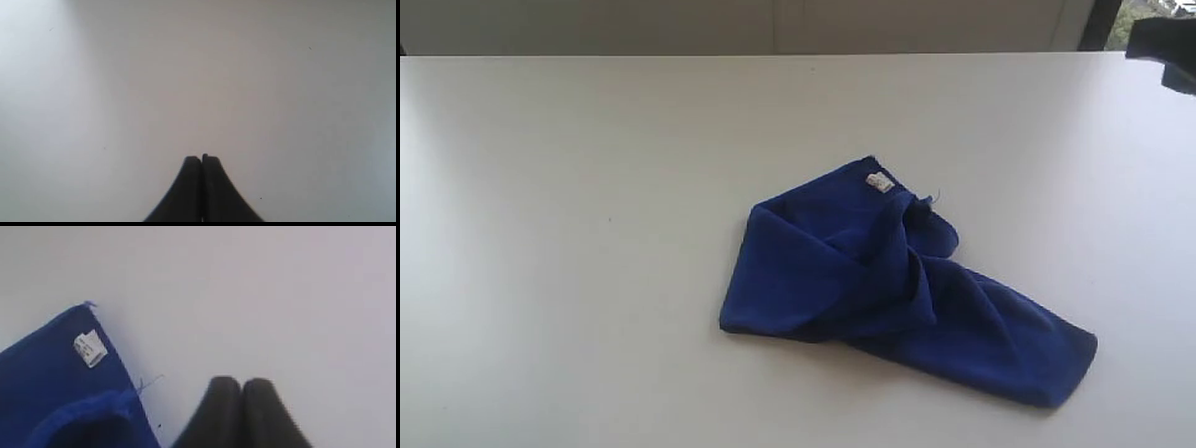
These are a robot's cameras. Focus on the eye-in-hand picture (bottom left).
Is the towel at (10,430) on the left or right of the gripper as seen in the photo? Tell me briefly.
The towel at (10,430) is positioned to the gripper's left.
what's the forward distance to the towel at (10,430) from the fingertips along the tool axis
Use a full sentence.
The fingertips would come level with the towel at (10,430) after a forward move of 229 mm.
